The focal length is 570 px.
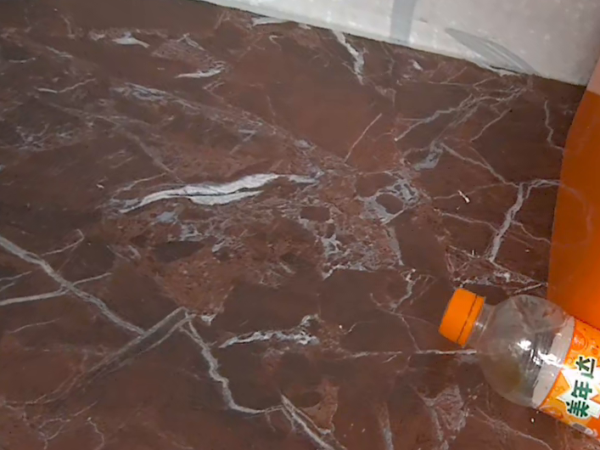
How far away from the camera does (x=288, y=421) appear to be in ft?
1.103

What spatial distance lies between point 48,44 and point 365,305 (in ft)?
0.991

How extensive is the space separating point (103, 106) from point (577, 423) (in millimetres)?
381

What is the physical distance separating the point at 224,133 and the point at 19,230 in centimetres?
13.6

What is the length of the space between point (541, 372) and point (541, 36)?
349 mm

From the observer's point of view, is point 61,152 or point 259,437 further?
point 61,152

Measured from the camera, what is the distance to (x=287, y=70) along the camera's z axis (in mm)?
501

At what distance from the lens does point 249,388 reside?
348 mm

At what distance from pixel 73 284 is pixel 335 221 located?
0.517ft

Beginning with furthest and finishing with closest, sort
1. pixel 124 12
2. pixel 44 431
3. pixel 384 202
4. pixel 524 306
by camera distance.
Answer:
1. pixel 124 12
2. pixel 384 202
3. pixel 44 431
4. pixel 524 306

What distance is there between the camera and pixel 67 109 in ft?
1.536

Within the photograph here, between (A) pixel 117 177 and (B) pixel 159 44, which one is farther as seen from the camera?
(B) pixel 159 44

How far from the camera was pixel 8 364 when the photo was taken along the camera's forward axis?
14.24 inches

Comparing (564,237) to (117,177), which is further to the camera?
(117,177)

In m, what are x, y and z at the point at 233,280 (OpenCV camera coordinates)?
(-0.036, 0.034, 0.389)

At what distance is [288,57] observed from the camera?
510mm

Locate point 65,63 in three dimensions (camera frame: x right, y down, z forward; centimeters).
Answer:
(-15.7, -10.7, 49.5)

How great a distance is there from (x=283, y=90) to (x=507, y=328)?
0.268 m

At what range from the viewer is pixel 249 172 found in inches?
17.31

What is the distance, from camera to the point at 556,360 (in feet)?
0.960

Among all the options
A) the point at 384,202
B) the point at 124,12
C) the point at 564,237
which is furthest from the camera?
the point at 124,12

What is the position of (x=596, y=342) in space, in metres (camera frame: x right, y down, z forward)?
(0.167, 0.063, 0.294)

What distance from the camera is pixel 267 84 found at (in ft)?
1.613
